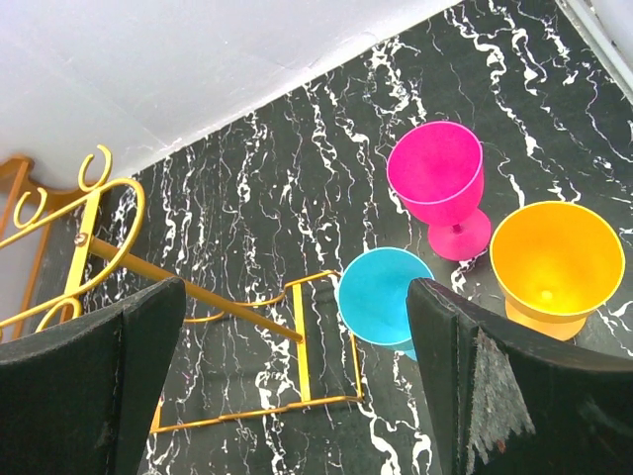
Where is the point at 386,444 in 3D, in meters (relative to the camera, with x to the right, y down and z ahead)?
(0.076, 0.224, 0.426)

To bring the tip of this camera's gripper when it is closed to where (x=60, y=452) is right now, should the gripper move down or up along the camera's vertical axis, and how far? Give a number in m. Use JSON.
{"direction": "down", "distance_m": 0.024}

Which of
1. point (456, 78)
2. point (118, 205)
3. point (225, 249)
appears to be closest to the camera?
point (456, 78)

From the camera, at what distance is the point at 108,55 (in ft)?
2.12

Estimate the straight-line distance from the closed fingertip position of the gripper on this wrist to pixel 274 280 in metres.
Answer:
0.43

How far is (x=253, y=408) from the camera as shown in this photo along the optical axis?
51.4cm

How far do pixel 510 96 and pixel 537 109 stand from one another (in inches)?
1.61

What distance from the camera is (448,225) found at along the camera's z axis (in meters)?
0.38

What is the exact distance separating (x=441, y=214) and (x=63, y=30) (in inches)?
25.41

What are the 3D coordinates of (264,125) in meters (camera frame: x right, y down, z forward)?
(-0.097, -0.214, 0.718)

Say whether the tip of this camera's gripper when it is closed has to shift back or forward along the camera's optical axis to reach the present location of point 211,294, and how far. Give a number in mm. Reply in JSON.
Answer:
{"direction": "forward", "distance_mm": 191}

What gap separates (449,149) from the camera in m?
0.37

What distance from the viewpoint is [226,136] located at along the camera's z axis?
2.480 ft

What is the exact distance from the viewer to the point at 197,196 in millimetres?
728

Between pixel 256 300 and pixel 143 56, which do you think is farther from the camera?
pixel 143 56

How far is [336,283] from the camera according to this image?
0.53 m

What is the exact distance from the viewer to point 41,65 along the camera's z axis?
2.121 feet

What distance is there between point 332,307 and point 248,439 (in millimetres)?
203

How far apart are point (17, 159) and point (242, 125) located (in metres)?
0.48

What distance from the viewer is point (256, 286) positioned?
58.7 centimetres

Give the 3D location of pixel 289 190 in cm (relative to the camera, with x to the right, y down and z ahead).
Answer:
(-4.5, -8.2, 63.0)

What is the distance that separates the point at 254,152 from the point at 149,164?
0.940ft

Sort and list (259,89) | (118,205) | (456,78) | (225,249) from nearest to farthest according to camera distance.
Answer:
(456,78) → (225,249) → (259,89) → (118,205)

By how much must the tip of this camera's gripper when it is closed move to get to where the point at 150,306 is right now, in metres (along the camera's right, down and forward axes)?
(-0.041, 0.003, -0.034)

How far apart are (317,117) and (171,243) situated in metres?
0.35

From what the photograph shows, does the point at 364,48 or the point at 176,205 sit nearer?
the point at 364,48

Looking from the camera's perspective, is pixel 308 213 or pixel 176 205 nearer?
pixel 308 213
